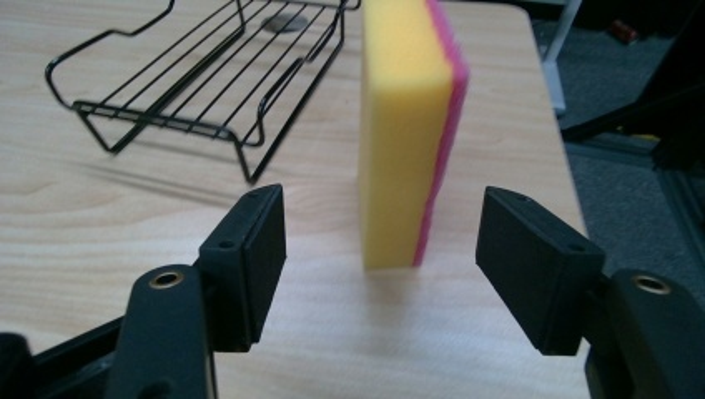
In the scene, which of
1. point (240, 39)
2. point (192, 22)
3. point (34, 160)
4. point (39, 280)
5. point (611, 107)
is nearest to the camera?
point (39, 280)

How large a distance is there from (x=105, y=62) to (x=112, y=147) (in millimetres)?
142

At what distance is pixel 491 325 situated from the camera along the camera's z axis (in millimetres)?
169

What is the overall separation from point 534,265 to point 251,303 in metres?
0.060

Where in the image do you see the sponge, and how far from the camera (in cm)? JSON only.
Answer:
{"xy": [408, 125], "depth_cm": 11.4}

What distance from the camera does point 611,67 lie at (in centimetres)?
154.6

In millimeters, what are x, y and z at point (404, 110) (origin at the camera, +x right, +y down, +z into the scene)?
(16, -27, 110)

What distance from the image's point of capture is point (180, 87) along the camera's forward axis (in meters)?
0.301

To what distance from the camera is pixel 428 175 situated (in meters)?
0.132

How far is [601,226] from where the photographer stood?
99.8cm

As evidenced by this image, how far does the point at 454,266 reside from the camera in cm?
18.9

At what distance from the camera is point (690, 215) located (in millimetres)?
1022

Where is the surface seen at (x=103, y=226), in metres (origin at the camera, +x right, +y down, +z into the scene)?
(-0.144, 0.016, 0.208)

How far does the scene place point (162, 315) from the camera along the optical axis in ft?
0.187

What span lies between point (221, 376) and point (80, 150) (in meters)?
0.199

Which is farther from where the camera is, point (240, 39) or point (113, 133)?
point (240, 39)

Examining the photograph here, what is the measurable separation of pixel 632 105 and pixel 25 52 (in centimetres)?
138.0

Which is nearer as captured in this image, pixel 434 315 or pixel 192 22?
pixel 434 315
